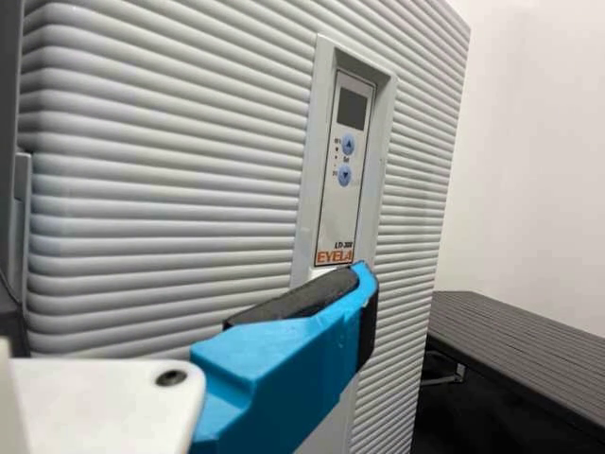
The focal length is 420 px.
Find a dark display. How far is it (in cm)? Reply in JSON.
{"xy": [352, 104], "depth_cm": 25.9}
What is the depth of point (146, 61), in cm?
16.6
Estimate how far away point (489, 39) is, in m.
0.775
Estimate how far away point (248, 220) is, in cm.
21.2
